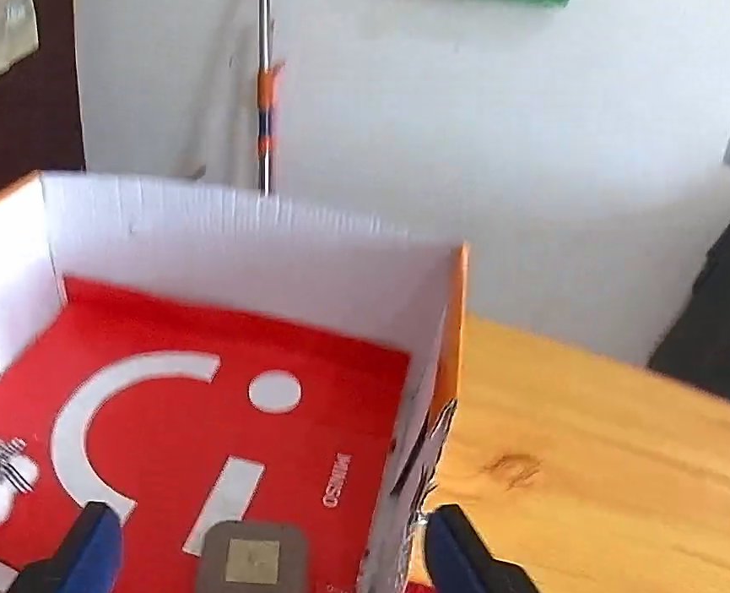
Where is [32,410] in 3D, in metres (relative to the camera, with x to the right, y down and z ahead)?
(-0.202, 0.065, 0.267)

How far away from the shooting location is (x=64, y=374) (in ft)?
0.97

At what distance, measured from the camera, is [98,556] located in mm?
84

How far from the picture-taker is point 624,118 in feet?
3.36

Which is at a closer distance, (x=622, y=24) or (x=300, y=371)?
(x=300, y=371)

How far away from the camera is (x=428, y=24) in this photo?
105.1cm

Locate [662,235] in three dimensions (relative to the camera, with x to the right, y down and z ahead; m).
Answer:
(0.734, -0.174, 1.131)

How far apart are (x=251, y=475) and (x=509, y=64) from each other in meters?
1.07

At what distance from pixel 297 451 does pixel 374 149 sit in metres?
1.07

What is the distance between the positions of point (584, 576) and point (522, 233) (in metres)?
1.09

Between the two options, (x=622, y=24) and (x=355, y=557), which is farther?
(x=622, y=24)

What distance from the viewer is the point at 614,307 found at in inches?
50.15

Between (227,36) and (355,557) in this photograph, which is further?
(227,36)

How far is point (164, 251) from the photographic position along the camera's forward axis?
1.057ft

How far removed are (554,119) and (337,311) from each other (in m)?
0.98

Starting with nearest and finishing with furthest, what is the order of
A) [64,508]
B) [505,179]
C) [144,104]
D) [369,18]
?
1. [64,508]
2. [369,18]
3. [505,179]
4. [144,104]

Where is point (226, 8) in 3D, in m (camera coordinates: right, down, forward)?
(-0.305, -0.736, 1.135)

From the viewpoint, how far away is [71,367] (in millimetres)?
302

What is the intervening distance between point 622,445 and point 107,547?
1.161ft

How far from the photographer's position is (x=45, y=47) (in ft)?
3.79

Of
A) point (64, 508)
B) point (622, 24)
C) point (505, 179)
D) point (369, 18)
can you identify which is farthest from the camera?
point (505, 179)

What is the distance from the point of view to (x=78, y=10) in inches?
47.67

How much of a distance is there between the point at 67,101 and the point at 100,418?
4.729 feet
